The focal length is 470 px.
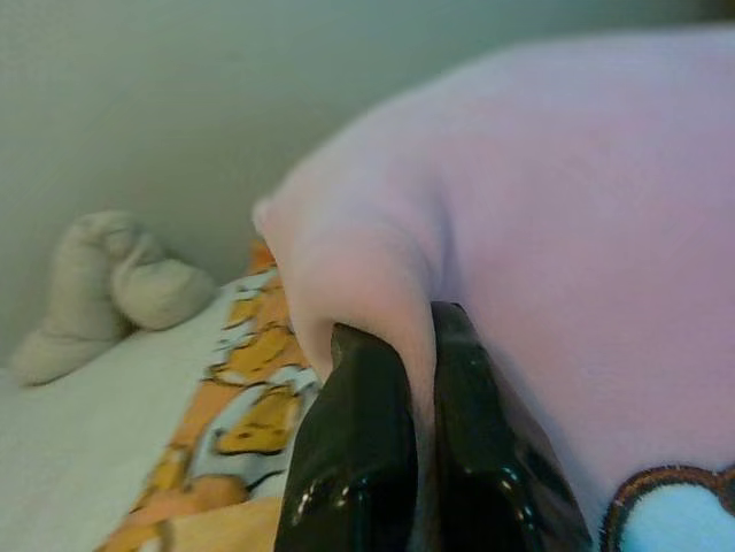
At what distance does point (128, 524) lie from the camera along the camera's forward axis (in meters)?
0.407

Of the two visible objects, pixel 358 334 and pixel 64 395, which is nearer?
pixel 358 334

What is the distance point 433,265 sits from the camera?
0.100 meters

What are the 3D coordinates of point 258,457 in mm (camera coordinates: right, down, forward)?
(-117, 189, 487)

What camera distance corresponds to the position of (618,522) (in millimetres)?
72

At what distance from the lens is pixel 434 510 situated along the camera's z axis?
0.067m

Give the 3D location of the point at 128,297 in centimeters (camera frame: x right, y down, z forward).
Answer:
(-53.3, 4.5, 102.2)

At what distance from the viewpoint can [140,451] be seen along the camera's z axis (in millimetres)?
614

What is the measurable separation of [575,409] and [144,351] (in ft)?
3.304

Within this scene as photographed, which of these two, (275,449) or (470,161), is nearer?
(470,161)

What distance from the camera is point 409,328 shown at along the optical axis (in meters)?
0.076

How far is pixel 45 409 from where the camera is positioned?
0.870m

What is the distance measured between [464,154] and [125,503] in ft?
1.880

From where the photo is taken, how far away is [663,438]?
3.19 inches

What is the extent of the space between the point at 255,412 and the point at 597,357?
52.8cm

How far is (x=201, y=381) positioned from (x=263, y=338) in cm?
11.8

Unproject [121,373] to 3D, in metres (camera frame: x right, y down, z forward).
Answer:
(-0.479, 0.185, 0.892)

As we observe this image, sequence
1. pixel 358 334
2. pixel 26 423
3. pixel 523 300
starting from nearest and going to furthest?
pixel 358 334
pixel 523 300
pixel 26 423

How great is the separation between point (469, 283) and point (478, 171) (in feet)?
0.126

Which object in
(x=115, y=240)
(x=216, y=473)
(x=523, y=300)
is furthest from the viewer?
(x=115, y=240)

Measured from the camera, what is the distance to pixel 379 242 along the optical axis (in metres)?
0.095

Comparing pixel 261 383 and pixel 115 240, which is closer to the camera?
pixel 261 383

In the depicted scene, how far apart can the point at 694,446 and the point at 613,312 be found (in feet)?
0.096
